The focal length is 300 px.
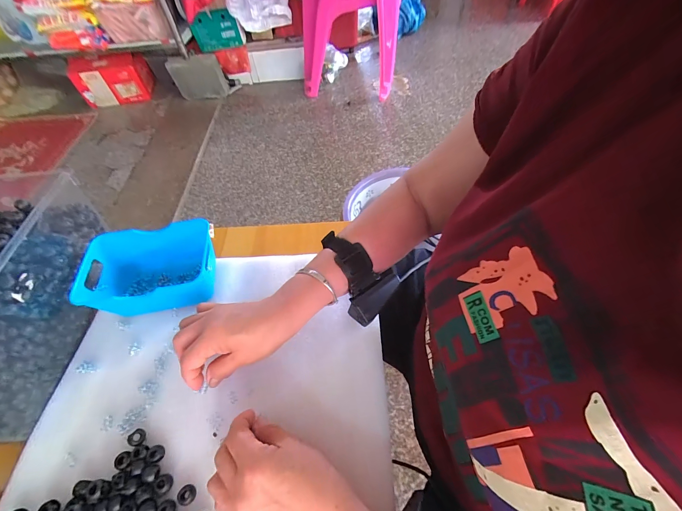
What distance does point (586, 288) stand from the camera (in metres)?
0.151

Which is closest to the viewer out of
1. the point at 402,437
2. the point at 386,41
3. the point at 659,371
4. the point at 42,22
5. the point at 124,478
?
the point at 659,371

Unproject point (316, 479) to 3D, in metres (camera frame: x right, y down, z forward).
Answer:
(-0.019, 0.178, 0.241)

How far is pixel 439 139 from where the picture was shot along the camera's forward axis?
1409 mm

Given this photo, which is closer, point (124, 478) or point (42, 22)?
point (124, 478)

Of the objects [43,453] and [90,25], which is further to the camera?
[90,25]

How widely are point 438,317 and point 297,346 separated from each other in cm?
19.7

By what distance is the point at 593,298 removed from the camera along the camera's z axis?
0.148m

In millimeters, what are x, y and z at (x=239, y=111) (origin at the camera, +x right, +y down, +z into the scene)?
(-580, -824, 1730)

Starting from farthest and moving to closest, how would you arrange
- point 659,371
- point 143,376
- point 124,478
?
point 143,376, point 124,478, point 659,371

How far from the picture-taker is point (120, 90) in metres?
1.796

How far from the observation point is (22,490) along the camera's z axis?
291mm

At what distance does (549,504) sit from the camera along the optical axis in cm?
14.5

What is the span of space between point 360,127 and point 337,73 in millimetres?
458

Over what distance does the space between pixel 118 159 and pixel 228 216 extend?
2.618 feet

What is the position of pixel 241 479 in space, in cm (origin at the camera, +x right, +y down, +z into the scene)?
(-7.7, 17.3, 23.4)

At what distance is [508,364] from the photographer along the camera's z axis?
172mm

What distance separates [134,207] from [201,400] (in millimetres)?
1271

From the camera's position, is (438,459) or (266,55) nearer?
(438,459)

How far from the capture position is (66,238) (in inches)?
15.27

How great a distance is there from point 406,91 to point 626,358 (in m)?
1.828

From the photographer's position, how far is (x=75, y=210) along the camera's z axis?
0.401 metres

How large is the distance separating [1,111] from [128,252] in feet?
7.949
